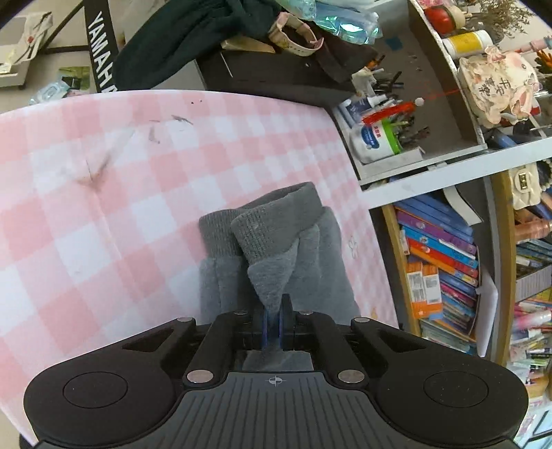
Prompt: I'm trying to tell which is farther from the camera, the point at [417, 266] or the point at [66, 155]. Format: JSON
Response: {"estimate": "point at [417, 266]"}

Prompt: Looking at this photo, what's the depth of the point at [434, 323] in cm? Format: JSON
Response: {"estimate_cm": 62.0}

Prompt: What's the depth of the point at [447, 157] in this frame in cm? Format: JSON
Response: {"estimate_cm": 44.4}

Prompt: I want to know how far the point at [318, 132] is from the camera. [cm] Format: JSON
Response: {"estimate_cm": 40.0}

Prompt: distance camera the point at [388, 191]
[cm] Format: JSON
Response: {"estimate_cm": 48.3}

